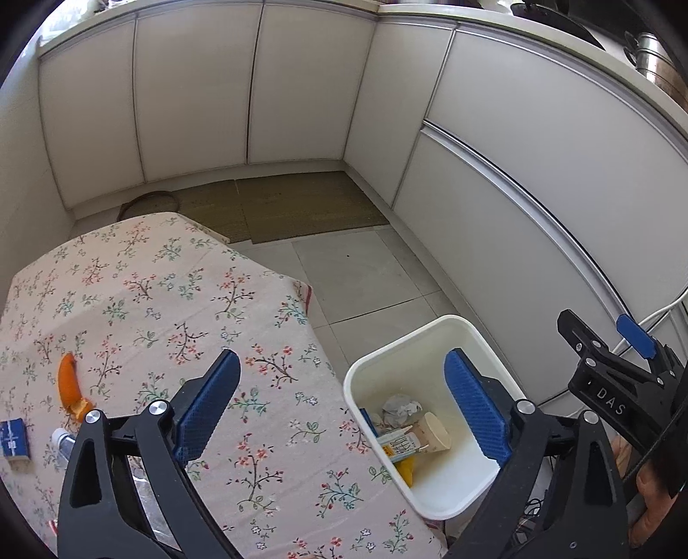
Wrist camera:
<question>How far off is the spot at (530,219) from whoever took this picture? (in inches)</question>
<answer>I'd say 16.7 in.</answer>
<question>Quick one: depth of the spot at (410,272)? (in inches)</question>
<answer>Somewhere near 31.4 in.</answer>
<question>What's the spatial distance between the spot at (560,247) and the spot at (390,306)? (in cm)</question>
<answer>I'd say 45.1 cm.</answer>
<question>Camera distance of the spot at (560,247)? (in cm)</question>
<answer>The spot at (560,247) sits about 37.3 cm away.</answer>
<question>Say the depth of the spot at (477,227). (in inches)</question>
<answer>Estimated at 21.9 in.</answer>
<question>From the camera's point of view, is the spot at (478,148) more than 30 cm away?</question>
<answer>Yes</answer>
